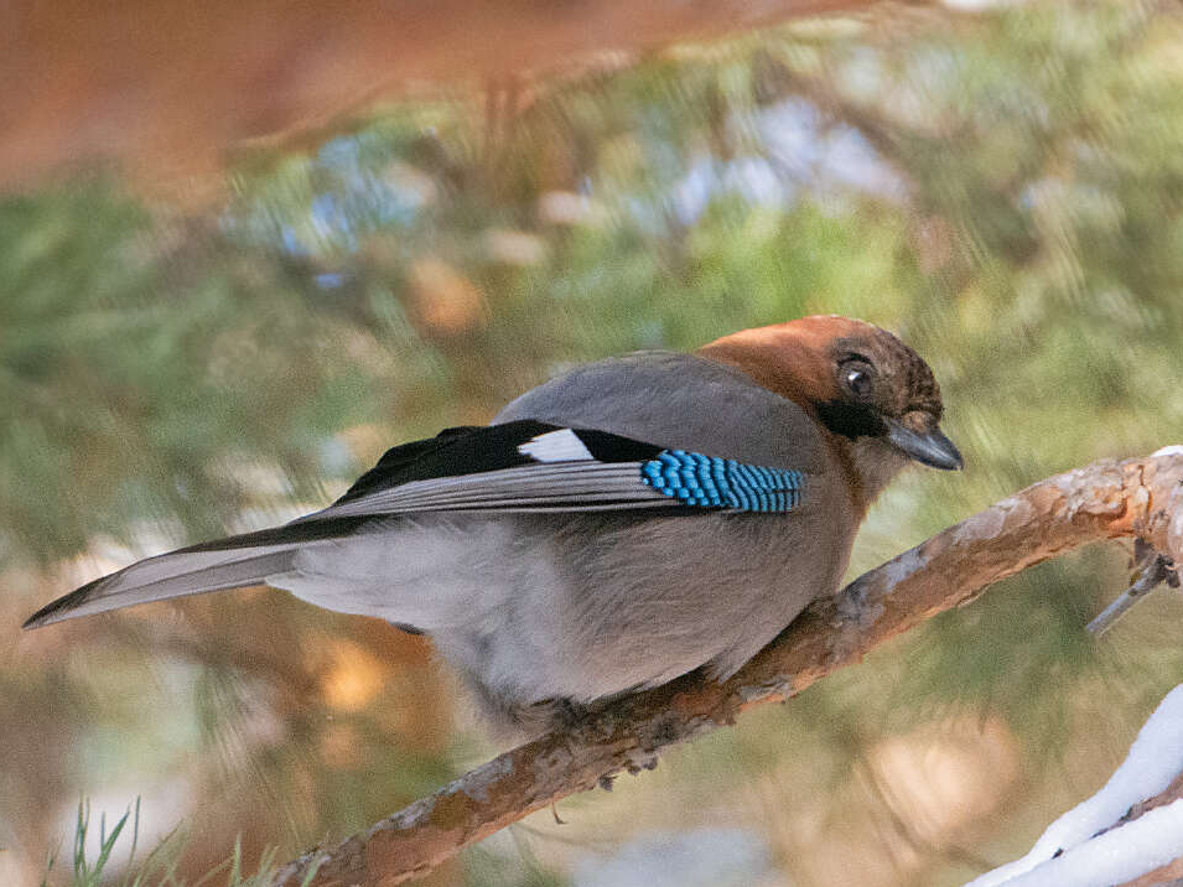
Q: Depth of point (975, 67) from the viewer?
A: 90 centimeters
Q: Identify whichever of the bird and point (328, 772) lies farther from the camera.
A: Point (328, 772)
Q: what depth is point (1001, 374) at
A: 91 centimeters
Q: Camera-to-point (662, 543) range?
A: 76 centimeters
